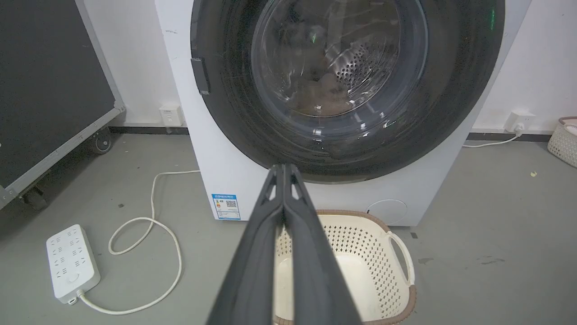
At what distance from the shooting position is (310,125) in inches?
19.12

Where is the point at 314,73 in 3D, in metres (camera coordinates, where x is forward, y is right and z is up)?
(0.438, 0.054, 0.167)

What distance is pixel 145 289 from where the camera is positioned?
1.784 feet

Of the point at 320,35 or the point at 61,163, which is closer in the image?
the point at 320,35

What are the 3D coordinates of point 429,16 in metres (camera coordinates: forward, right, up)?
(0.323, 0.216, 0.214)

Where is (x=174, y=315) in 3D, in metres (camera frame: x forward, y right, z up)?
(0.499, -0.261, -0.367)

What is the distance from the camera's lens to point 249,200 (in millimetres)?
613

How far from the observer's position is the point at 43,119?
694mm

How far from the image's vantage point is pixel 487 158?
95.0cm

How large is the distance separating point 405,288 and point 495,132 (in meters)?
1.074

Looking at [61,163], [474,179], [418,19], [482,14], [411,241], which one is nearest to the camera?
[482,14]

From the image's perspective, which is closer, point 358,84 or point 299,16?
point 299,16

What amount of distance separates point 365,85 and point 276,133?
20.6cm

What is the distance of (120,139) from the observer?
1.134 meters

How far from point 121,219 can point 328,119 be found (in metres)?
0.745

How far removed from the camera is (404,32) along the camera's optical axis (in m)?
0.374

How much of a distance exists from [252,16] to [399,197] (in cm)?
53.4

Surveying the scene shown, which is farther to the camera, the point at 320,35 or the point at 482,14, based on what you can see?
the point at 320,35

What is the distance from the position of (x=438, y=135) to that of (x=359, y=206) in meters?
0.285

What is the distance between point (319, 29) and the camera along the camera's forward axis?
389mm

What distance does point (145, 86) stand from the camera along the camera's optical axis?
101.9cm

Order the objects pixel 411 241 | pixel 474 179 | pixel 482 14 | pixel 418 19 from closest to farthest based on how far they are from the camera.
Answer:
pixel 482 14
pixel 418 19
pixel 411 241
pixel 474 179

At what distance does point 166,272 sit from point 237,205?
253mm
